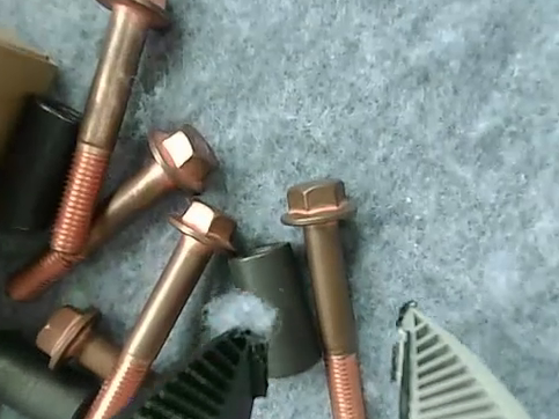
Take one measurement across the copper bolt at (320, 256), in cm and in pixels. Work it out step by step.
Real span: about 6.0 cm
Edges: (316, 180), (329, 390)
Span in the image = sqrt((329 - 316)^2 + (390 - 180)^2) = 210 px
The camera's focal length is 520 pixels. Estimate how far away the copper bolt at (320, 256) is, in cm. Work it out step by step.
Distance = focal length * real span / span in the image = 520 * 6.0 / 210 = 14.9 cm
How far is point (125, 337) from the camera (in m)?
0.159
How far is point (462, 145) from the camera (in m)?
0.140
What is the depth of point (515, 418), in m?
0.089
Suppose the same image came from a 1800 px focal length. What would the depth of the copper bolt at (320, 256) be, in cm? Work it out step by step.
Distance = focal length * real span / span in the image = 1800 * 6.0 / 210 = 51.4 cm
